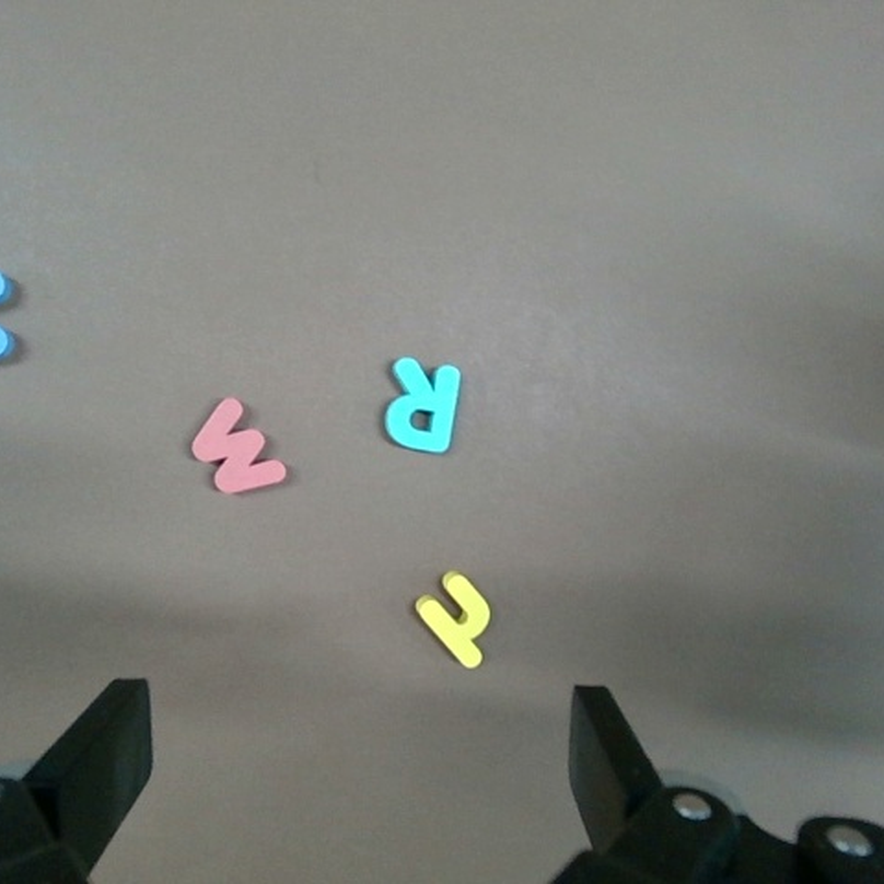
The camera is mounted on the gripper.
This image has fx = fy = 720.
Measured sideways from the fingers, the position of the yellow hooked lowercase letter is 3.4 centimeters right.
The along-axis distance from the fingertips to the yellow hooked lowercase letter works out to 11.5 centimeters.
